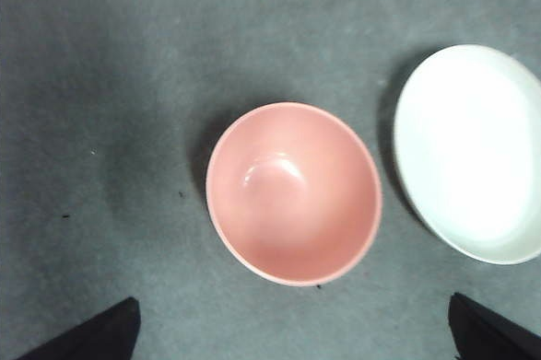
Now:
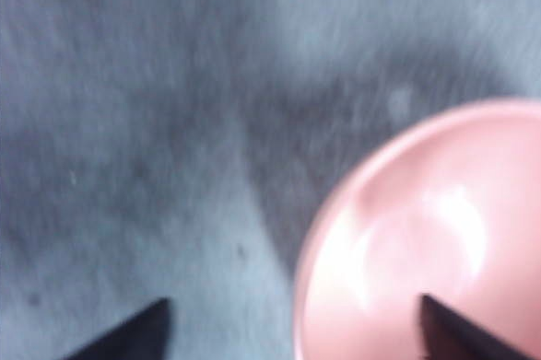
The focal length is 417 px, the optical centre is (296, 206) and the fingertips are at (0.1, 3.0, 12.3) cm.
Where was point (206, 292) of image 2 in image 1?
[161, 215]
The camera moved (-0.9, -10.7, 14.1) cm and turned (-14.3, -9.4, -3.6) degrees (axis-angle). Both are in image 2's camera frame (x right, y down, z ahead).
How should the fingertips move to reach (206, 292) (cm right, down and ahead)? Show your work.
In image 1: (161, 215)
Lens distortion: small
Without the rotation = (161, 215) rotated by (14.3, 9.4, 3.6) degrees = (234, 104)
Shift in y = 104 - 292 = -188 px
Pixels from centre = 104 - 206 = -102 px
Depth = (focal length * move down - pixels from centre * move ahead) / shift = (417 * (-10.7) - (-102) * 14.1) / (-188) = (-4461.9 - (-1438.2)) / (-188) = -3023.7 / (-188) = 16.1 cm
Right of the camera = (x - centre x) * depth / focal length = (206 - 296) * 16.1 / 417 = -3.5 cm
Down from the camera = (y - centre y) * depth / focal length = (292 - 206) * 16.1 / 417 = 3.3 cm
Offset = (right, down, depth) - fingertips = (-3.5, 3.3, 16.1) - (0.1, 3.0, 12.3) = (-3.6, 0.3, 3.8) cm
Is that point where the fingertips would close? no
